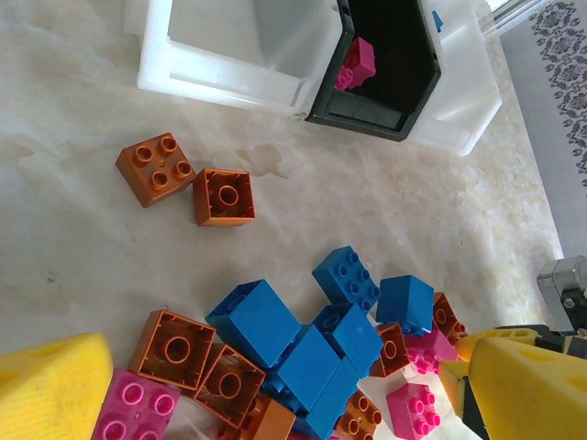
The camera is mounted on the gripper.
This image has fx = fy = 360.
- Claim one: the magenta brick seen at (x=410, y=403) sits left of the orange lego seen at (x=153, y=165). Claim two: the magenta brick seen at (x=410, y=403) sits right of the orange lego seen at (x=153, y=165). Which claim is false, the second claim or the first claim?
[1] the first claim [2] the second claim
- 1
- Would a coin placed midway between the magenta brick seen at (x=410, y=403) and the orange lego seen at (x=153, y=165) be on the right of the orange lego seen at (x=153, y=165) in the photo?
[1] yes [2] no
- 1
